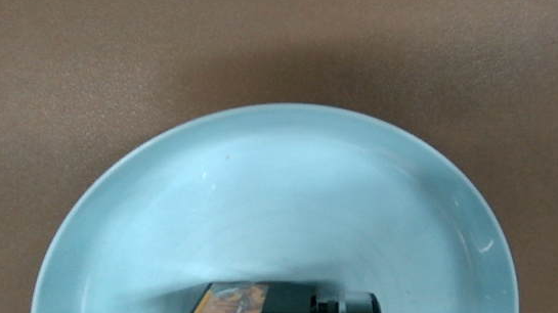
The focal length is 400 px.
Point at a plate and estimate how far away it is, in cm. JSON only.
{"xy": [271, 191], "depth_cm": 14.9}
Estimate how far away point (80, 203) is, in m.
0.129
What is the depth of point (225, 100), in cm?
14.7
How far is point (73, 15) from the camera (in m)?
0.134
